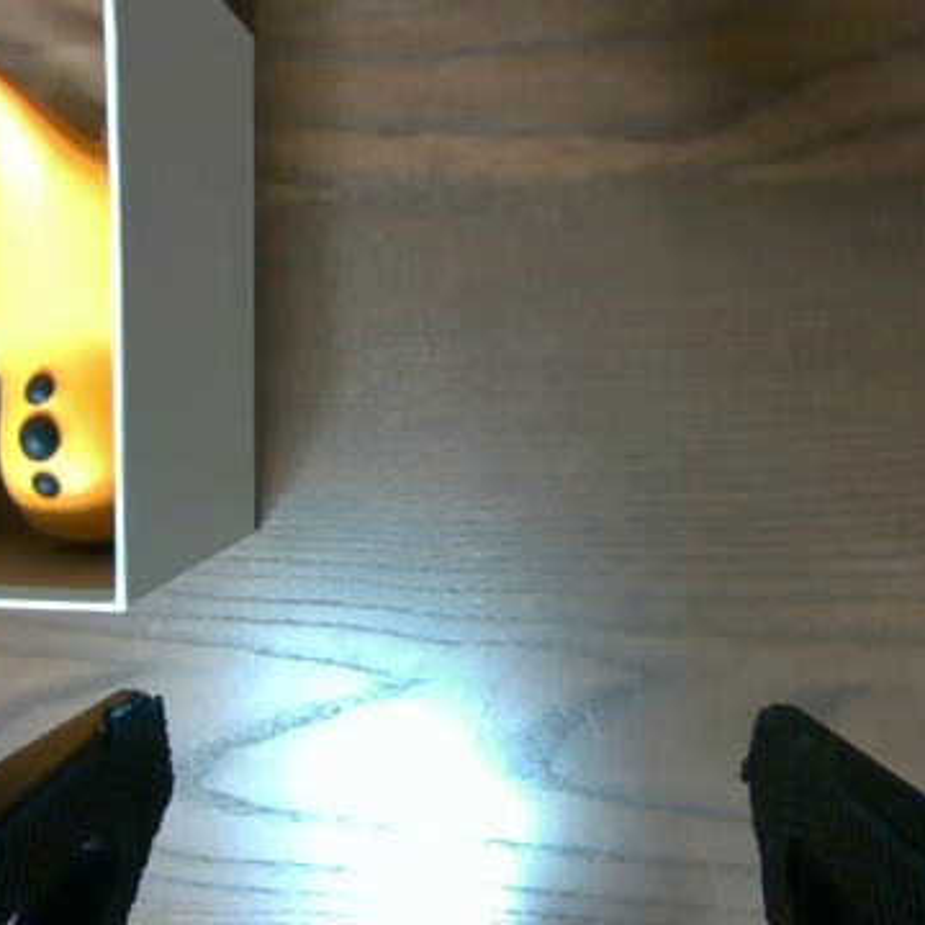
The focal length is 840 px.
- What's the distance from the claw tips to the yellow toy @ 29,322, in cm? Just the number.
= 21.8
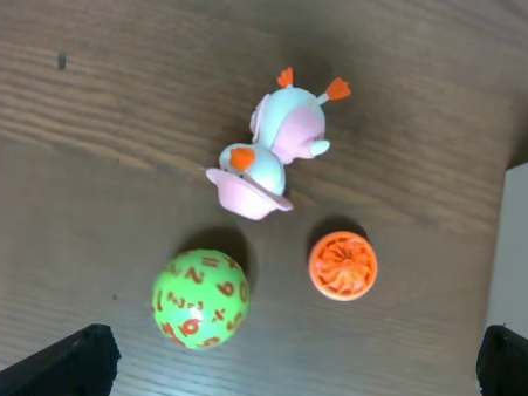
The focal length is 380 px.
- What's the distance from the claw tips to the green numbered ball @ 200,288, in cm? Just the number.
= 14.8
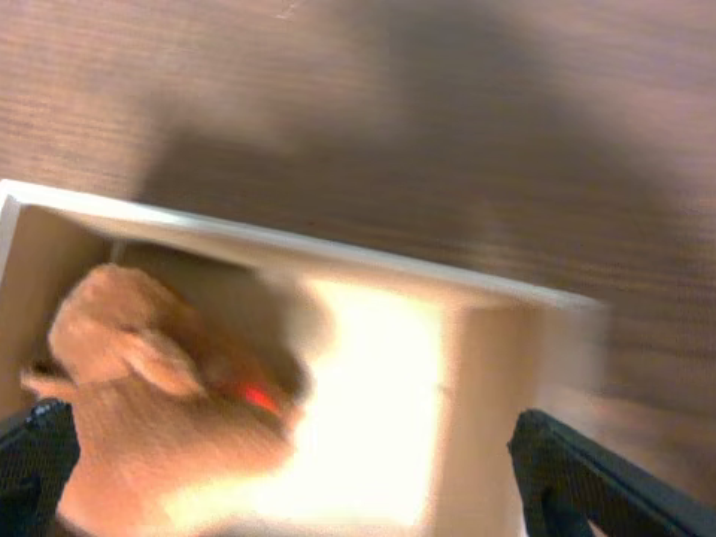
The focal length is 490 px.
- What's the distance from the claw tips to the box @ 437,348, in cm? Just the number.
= 16.8
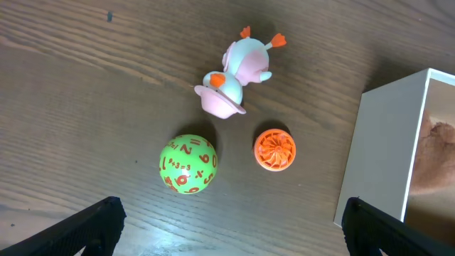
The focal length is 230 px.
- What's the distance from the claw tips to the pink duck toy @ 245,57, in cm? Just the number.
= 20.7
